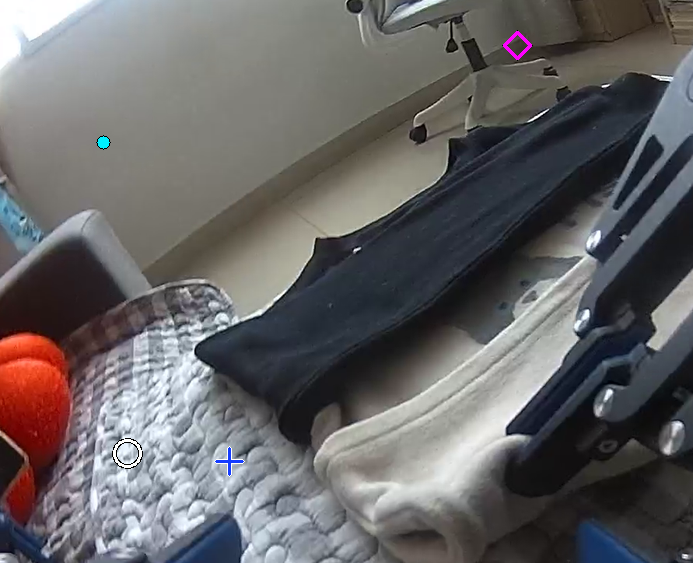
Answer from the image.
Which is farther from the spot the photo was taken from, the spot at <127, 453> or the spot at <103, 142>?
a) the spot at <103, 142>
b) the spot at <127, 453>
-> a
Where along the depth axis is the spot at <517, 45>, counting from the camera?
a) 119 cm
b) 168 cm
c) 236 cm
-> c
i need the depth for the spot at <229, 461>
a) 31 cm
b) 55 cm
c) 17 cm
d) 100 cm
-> a
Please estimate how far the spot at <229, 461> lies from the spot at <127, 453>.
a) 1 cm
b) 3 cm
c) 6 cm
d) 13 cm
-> d
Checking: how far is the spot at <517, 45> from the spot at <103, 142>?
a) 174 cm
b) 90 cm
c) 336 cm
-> a
